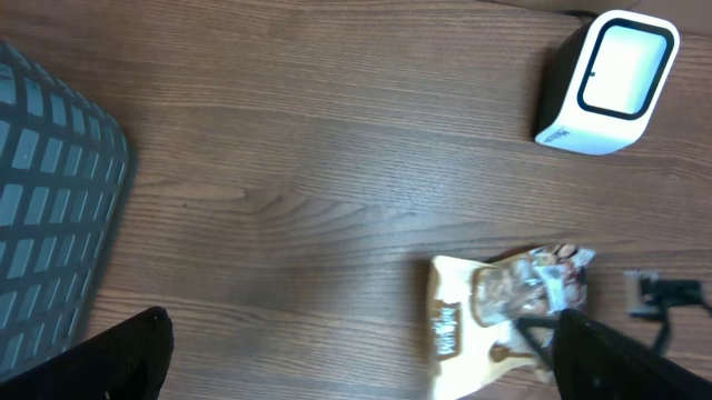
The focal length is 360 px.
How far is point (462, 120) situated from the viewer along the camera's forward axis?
41.0 cm

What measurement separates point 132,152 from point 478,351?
1.394ft

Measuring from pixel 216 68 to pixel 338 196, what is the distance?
199 millimetres

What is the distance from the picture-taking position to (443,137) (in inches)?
16.06

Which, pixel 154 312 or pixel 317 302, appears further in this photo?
pixel 317 302

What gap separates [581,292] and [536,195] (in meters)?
0.121

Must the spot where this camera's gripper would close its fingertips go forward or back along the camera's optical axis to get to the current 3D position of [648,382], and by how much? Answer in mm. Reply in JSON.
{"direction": "back", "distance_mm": 31}

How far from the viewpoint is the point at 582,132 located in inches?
14.07

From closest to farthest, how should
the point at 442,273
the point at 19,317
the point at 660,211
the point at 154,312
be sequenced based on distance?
the point at 154,312 → the point at 19,317 → the point at 442,273 → the point at 660,211

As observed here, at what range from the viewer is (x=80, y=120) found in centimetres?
28.0

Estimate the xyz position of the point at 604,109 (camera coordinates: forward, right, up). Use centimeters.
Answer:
(34.7, 23.9, 9.0)

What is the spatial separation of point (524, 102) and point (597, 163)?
0.110m

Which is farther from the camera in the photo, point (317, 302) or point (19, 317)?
point (317, 302)

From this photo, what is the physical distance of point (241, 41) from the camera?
40.5 cm

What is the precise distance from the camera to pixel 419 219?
1.318ft

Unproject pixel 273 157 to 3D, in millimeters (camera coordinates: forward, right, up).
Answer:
(399, -94, 49)

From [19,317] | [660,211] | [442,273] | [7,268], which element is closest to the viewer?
[7,268]

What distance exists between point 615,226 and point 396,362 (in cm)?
29.4

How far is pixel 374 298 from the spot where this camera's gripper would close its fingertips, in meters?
0.309

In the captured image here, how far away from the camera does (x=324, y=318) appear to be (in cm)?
39.1

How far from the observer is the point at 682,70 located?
0.423 m

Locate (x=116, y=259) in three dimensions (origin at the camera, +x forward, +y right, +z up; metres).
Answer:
(0.386, -0.261, -0.062)

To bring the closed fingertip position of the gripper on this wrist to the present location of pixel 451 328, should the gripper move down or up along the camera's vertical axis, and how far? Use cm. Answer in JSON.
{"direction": "down", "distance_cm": 9.9}

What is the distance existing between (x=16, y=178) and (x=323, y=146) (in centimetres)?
25.4

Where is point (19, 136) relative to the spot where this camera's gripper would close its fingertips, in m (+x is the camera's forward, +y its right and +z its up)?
(0.126, -0.209, 0.075)

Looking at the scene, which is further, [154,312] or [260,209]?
[260,209]

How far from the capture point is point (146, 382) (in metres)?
0.084
